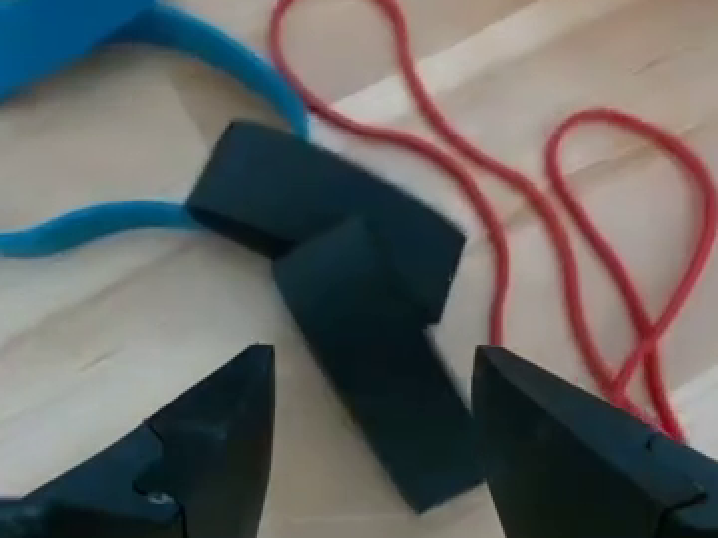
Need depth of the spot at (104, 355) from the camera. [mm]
Roughly 132 mm.
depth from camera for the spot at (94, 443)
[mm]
Roughly 128 mm.
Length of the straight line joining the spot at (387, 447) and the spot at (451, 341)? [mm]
Roughly 30 mm.
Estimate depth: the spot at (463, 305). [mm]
Roughly 144 mm.
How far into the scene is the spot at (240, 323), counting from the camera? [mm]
Roughly 137 mm.
